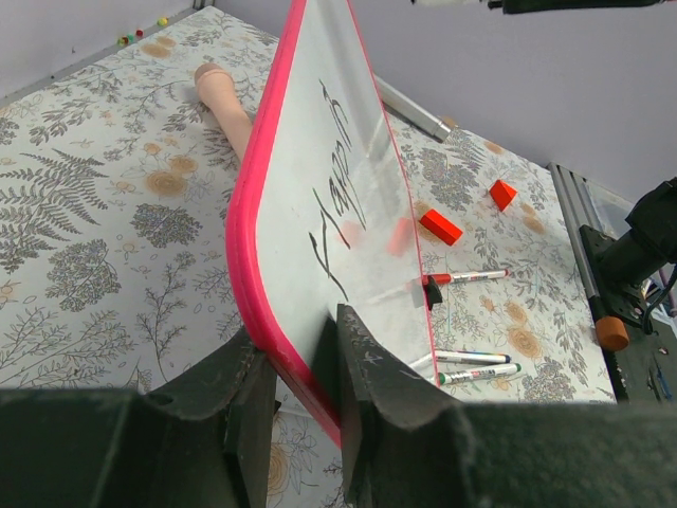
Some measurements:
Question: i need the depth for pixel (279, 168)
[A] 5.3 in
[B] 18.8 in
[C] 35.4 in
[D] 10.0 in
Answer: A

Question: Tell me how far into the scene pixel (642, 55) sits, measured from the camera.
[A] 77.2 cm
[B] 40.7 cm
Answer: A

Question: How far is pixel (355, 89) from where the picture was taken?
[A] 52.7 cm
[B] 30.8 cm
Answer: B

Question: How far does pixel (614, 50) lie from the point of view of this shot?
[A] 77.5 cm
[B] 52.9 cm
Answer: A

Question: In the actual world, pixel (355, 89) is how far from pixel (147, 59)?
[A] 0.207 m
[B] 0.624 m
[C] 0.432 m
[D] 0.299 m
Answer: C

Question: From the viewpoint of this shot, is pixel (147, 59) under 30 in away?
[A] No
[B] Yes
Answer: B

